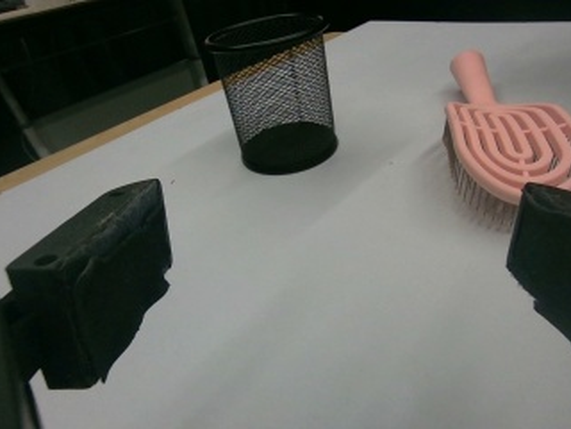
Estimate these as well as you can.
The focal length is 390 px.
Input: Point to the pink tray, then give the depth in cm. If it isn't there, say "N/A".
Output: N/A
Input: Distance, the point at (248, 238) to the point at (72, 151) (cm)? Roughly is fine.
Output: 34 centimetres.
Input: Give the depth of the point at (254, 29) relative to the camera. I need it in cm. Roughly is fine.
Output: 31 centimetres.
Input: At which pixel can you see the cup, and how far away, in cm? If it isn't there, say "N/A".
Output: (279, 92), 27 centimetres
